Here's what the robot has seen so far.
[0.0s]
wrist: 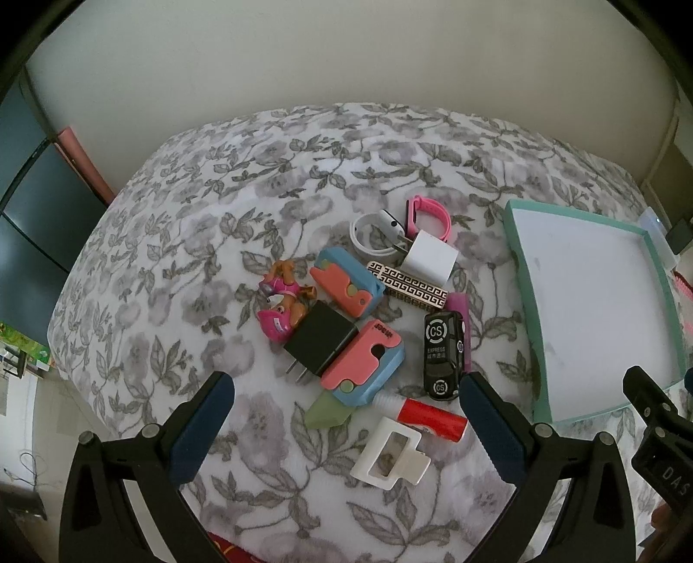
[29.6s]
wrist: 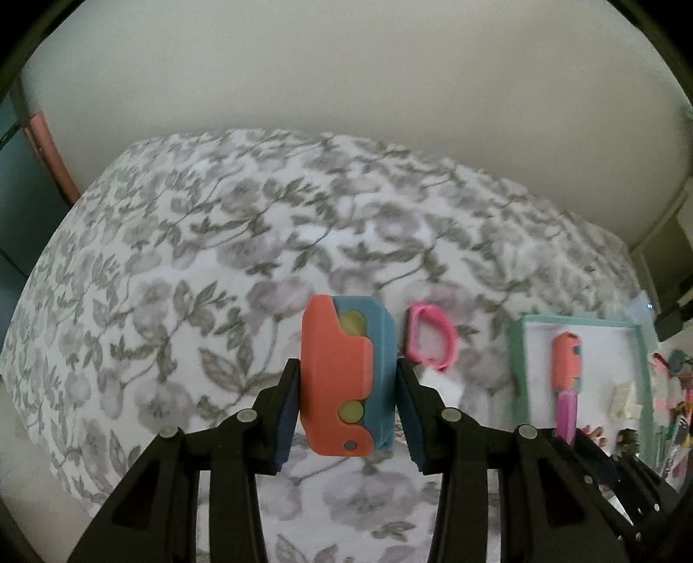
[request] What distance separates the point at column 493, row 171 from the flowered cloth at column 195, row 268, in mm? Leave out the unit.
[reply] 509
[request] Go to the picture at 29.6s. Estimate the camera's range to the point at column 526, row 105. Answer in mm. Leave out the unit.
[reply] 276
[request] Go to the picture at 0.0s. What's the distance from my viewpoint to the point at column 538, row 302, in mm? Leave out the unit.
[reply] 214
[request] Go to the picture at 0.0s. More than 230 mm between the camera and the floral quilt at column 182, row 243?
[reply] Yes
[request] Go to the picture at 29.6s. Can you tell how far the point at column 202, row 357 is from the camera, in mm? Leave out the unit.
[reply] 223
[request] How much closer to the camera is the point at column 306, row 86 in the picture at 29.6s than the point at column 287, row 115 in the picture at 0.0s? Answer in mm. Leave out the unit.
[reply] 103
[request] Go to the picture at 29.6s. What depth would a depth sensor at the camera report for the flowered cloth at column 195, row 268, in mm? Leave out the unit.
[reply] 265
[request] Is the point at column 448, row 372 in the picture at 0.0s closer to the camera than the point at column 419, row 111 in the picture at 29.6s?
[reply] Yes
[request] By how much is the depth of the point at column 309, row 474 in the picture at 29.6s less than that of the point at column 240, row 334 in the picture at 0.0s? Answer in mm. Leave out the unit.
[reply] 71
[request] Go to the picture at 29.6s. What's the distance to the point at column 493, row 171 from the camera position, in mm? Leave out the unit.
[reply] 402
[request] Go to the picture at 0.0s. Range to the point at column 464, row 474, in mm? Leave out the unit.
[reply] 164
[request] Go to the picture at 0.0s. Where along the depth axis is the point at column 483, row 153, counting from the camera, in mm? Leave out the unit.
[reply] 320
